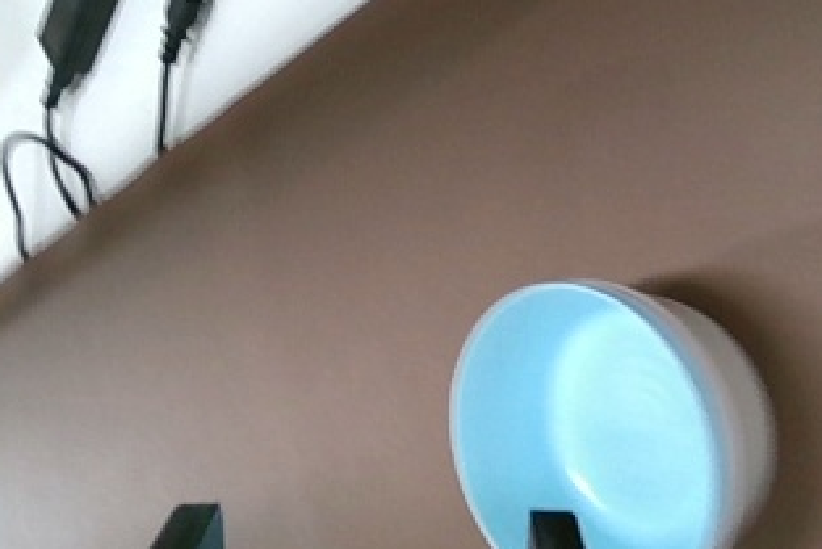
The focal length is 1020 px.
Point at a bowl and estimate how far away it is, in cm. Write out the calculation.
Location: (605, 405)
Opposite edges: (452, 384), (759, 502)
Size in the image = sqrt((759 - 452)^2 + (502 - 384)^2) = 329 px
Actual size ≈ 12.7 cm
Depth = focal length * actual size / size in the image = 1020 * 12.7 / 329 = 39.4 cm
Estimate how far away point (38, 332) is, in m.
0.84
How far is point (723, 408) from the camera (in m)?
0.34
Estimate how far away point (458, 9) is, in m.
0.49
